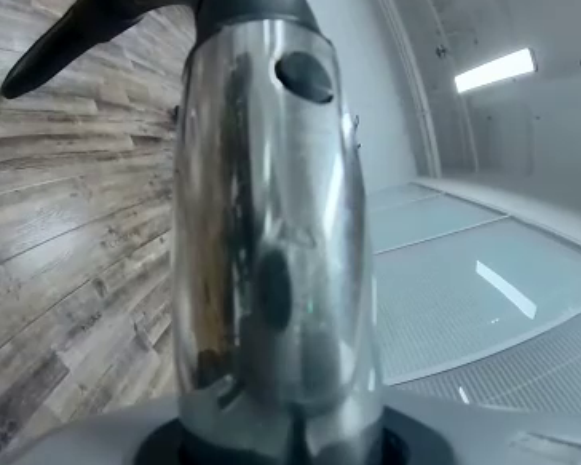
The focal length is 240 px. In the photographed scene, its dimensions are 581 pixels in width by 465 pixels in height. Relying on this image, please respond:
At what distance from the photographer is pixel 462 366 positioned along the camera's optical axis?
760 millimetres

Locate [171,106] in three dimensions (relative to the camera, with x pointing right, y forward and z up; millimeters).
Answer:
(-900, 1680, 994)

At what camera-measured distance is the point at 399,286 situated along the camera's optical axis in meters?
1.38

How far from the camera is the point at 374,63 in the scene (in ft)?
10.82

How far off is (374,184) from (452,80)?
2024 mm

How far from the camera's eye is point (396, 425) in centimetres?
6.1

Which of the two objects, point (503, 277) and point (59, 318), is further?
point (503, 277)

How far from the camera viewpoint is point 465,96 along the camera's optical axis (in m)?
2.83

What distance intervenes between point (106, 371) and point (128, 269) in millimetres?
459

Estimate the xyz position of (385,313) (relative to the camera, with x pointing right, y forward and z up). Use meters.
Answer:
(0.516, 1.211, -0.431)

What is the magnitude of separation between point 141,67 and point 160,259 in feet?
4.38

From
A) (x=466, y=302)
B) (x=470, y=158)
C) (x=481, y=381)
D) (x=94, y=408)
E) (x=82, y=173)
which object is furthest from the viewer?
(x=470, y=158)

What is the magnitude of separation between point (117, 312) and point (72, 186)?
552 millimetres

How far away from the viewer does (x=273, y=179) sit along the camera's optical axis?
64 mm

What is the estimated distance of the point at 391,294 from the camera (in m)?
1.34

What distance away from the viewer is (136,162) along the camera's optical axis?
1.20m

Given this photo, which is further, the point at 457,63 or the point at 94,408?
the point at 457,63

